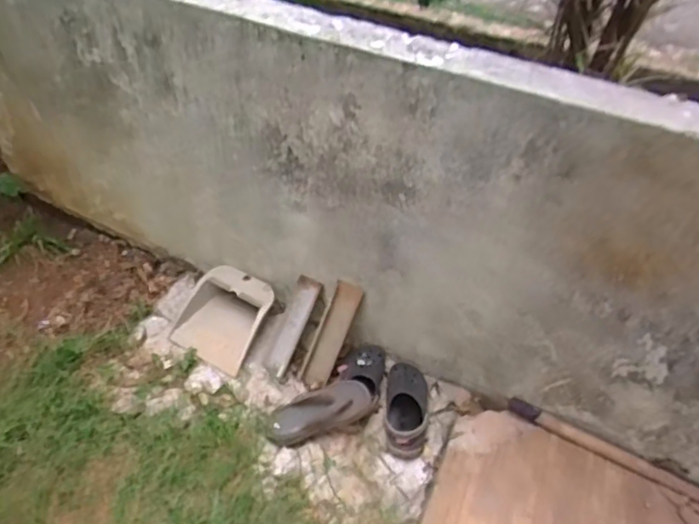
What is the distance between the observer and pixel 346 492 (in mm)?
1344

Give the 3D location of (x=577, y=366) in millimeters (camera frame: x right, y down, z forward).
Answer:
(514, 236, 1328)

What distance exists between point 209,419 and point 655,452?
106.4cm

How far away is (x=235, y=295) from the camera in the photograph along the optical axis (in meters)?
1.635

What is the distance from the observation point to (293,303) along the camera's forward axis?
1559 mm

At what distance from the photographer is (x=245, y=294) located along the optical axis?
1.602 metres

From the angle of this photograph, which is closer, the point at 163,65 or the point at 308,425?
the point at 163,65

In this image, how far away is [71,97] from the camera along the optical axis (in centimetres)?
147.9

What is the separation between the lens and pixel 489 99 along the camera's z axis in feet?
3.342

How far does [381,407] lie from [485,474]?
29.7cm

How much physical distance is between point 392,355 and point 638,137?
2.854 ft

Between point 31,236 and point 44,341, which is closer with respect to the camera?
point 44,341

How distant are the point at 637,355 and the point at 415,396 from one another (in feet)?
1.691

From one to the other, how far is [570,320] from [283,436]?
72.8cm

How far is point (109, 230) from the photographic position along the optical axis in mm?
1876

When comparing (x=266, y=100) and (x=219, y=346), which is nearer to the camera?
(x=266, y=100)

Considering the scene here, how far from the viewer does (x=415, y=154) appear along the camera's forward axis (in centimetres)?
115.2

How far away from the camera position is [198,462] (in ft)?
4.459

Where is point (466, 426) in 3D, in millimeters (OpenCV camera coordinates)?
(292, 414, 1458)

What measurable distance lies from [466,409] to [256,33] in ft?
3.406

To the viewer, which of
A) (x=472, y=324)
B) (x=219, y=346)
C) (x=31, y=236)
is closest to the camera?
(x=472, y=324)

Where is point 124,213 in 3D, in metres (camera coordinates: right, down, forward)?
(-0.711, -0.155, 1.774)

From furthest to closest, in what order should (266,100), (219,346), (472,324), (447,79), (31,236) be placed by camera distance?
1. (31,236)
2. (219,346)
3. (472,324)
4. (266,100)
5. (447,79)
